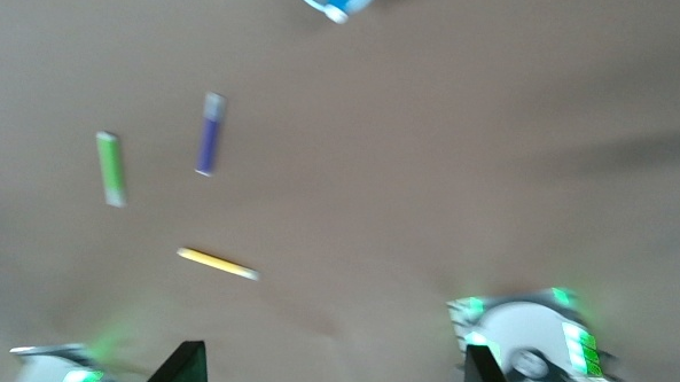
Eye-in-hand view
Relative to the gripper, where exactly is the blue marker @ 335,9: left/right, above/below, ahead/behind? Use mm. Go 20 mm to the left, 204 mm up and 290 mm forward.
